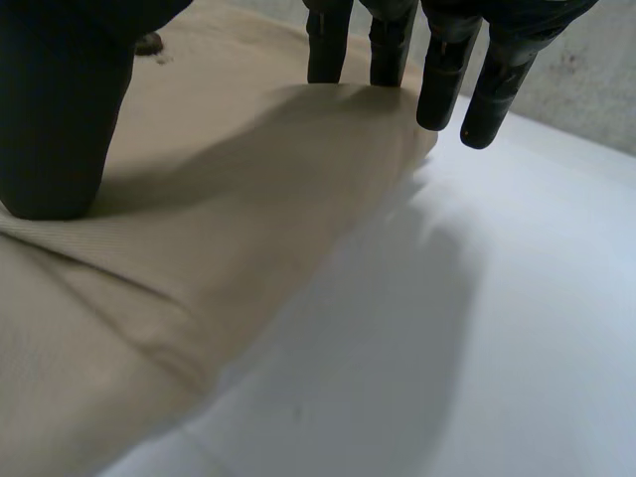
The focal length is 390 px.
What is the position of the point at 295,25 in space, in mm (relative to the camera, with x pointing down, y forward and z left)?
(-341, 632, 31)

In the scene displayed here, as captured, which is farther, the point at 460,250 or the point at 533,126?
the point at 533,126

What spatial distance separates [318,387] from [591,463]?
150mm

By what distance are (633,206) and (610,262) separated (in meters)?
0.101

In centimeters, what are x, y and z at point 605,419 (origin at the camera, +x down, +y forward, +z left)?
(10.7, 22.5, -16.9)

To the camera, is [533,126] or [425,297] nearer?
[425,297]

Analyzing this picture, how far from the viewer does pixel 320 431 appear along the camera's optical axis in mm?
203

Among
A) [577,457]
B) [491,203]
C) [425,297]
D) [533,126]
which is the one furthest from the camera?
[533,126]

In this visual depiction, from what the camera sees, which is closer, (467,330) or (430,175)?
(467,330)

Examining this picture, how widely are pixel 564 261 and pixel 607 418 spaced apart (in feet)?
0.410

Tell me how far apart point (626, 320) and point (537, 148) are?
22.7cm

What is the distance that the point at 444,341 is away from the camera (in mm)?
250

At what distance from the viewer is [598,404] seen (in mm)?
230

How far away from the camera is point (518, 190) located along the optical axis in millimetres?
373

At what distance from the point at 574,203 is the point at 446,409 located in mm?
261

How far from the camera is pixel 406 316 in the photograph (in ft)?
0.850

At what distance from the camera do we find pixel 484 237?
1.051ft

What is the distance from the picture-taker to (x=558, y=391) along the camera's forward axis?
0.235 meters

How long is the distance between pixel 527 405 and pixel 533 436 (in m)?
0.017

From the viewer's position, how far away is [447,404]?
0.726 feet

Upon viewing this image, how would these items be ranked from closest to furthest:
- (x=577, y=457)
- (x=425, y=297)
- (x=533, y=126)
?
(x=577, y=457) < (x=425, y=297) < (x=533, y=126)

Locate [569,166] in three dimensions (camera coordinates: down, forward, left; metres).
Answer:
(-0.074, 0.418, -0.275)

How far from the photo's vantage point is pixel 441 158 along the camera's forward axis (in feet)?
1.281
